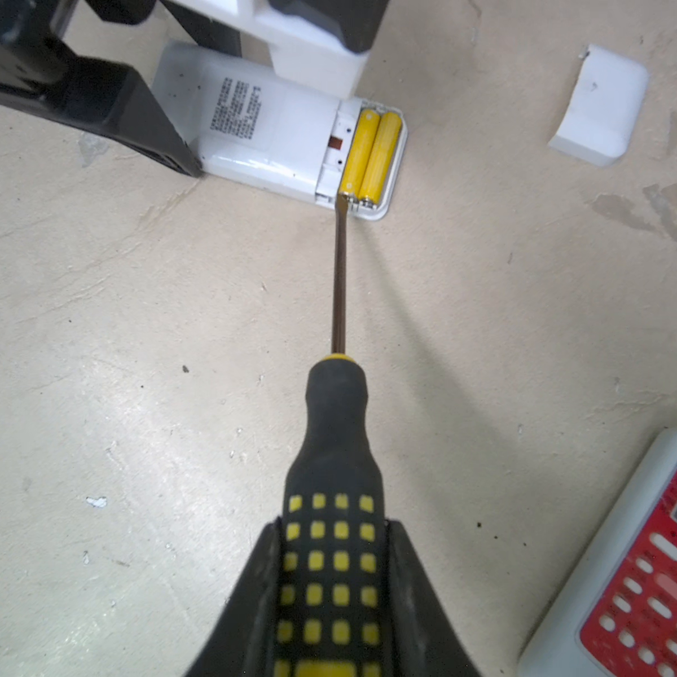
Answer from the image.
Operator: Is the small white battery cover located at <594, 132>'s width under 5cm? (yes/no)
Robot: Yes.
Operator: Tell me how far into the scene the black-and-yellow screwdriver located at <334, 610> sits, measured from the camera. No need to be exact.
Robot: 7cm.
